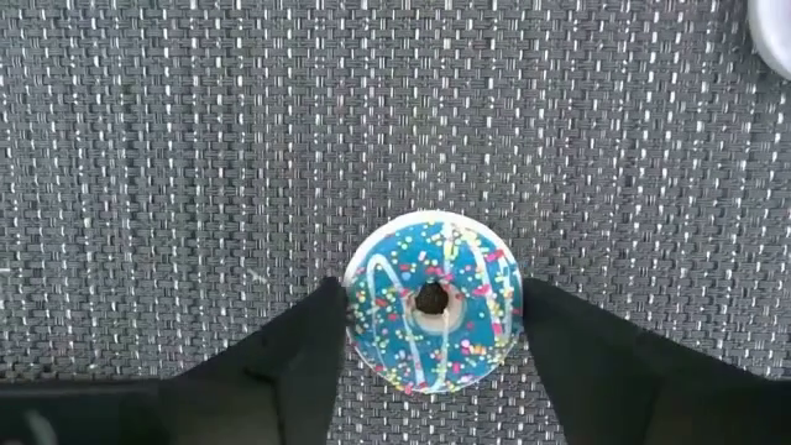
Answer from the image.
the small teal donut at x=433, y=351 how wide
about 4.3 centimeters
